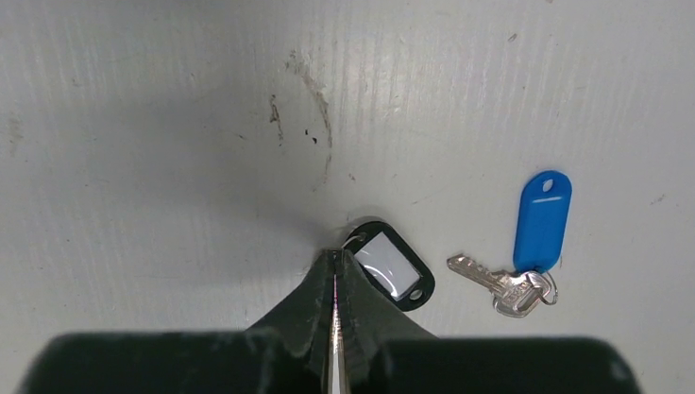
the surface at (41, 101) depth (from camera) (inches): 4.7
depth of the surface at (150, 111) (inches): 4.9
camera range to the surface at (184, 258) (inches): 5.7
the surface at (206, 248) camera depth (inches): 5.7
